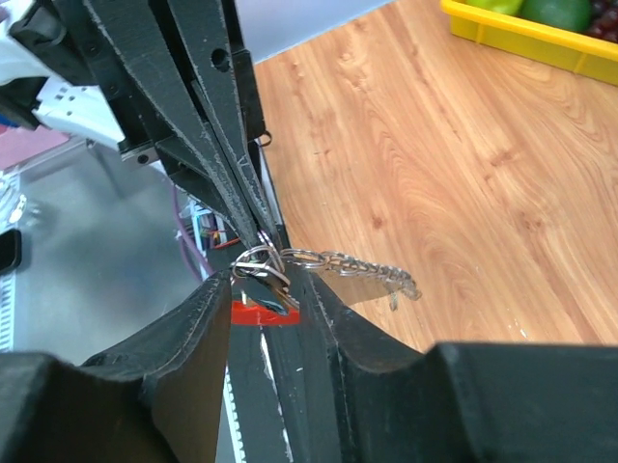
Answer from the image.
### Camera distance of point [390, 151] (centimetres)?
56.9 centimetres

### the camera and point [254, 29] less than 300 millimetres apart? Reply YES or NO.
NO

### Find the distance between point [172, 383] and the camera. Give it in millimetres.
59 millimetres

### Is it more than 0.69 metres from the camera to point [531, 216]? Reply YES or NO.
NO

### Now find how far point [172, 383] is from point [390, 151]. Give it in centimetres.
54.2 centimetres

